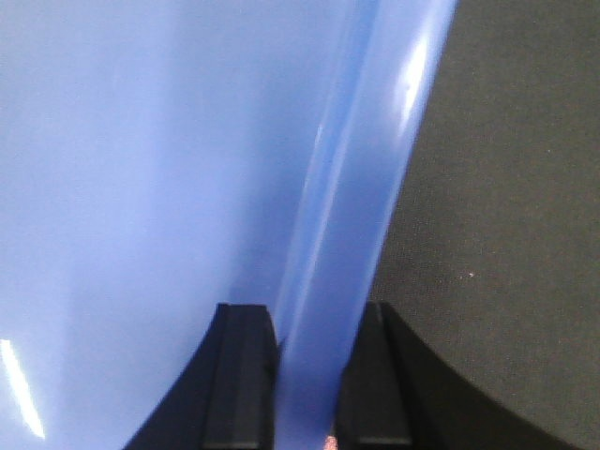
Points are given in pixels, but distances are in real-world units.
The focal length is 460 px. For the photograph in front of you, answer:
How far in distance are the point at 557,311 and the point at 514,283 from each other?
0.034 metres

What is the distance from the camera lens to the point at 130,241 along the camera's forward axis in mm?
155

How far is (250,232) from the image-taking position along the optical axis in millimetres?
153

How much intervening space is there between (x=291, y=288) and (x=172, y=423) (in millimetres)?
83

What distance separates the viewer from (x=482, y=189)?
0.366m

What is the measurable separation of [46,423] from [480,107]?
0.360m

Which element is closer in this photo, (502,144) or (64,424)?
(64,424)

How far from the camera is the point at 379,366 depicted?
8.5 cm

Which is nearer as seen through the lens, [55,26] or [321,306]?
[321,306]

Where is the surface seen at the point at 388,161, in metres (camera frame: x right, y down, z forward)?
(0.018, -0.010, 0.094)

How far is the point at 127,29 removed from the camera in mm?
145

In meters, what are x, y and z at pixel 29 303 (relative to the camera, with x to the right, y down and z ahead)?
(-0.091, 0.032, 0.158)

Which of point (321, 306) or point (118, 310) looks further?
point (118, 310)

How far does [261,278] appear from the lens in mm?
156

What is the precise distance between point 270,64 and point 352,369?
0.097 metres

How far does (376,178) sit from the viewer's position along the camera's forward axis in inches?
3.71

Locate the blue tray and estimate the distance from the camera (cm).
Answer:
(141, 169), 15.1 cm

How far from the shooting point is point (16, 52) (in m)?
0.149
